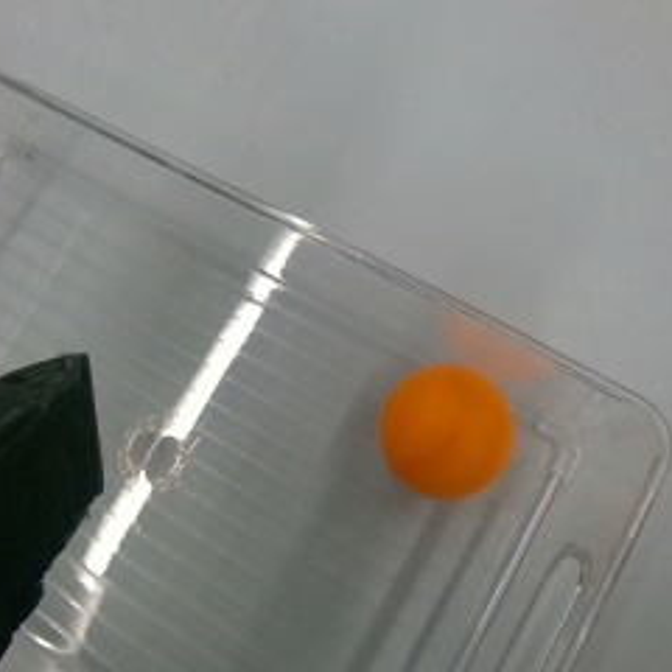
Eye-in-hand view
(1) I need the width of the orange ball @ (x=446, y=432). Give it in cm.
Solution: Just about 3.7 cm.
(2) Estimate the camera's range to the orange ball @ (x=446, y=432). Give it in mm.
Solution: It's roughly 173 mm from the lens.
